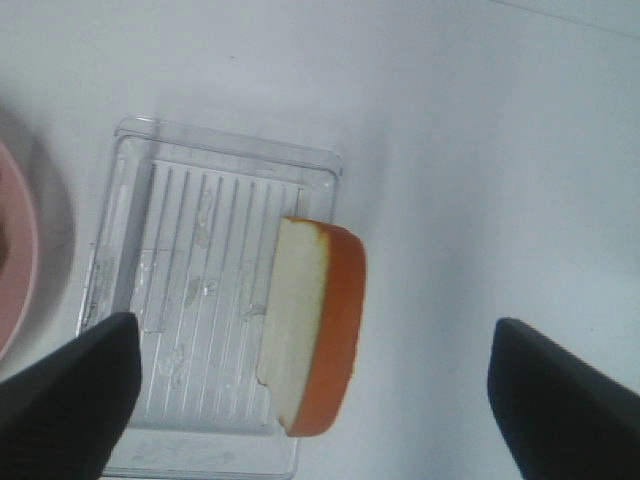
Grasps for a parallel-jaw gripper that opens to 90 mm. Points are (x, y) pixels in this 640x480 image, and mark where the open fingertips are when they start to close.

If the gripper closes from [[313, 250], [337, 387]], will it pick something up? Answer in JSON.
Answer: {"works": false, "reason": "too_narrow"}

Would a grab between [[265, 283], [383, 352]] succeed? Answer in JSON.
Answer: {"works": true}

